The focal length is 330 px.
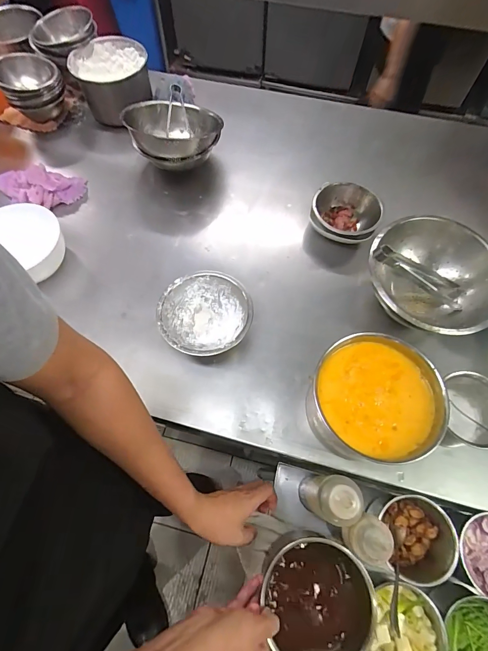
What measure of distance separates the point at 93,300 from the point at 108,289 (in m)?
0.040

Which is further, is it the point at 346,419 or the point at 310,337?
the point at 310,337

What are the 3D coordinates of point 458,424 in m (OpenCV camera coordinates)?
(0.377, 0.173, 0.583)

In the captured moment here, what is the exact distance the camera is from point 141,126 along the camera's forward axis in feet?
2.705

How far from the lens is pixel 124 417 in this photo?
1.291 ft

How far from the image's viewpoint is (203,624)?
1.243 feet

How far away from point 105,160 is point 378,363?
85.5 centimetres

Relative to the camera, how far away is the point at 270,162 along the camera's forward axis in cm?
96.4

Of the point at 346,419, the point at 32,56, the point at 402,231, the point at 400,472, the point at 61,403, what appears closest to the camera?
the point at 61,403

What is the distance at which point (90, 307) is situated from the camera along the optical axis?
0.705m

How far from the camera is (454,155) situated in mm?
1031

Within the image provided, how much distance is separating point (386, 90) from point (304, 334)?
46.71 inches

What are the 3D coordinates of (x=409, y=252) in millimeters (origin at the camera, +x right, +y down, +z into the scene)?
(340, -151, 684)

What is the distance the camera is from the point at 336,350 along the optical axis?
0.545 m

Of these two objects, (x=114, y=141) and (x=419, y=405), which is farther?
(x=114, y=141)

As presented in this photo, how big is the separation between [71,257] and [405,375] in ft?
2.389

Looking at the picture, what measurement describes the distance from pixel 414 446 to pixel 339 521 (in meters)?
0.154

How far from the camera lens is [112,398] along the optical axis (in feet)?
1.255

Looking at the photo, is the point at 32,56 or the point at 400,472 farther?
the point at 32,56

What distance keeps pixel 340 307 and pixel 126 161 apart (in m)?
0.663

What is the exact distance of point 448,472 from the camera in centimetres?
57.0

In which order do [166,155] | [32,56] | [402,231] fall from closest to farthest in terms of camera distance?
[402,231], [166,155], [32,56]

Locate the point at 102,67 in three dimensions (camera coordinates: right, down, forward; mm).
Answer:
(-403, -736, 947)
